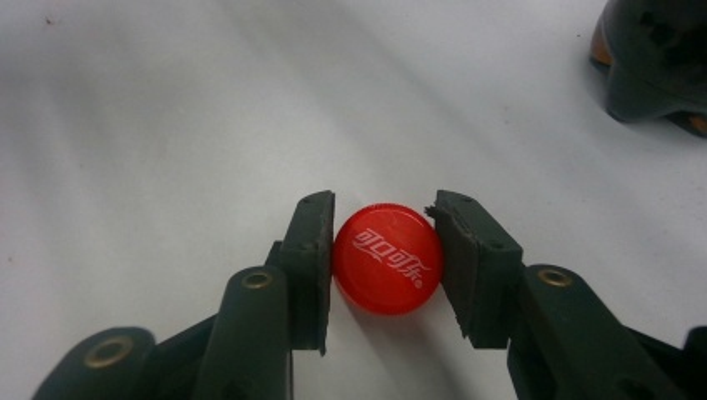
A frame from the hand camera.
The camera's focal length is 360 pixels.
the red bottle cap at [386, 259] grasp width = 2.5 cm.
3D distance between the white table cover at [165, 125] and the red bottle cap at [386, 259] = 11.9 cm.
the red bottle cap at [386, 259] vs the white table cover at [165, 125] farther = The white table cover.
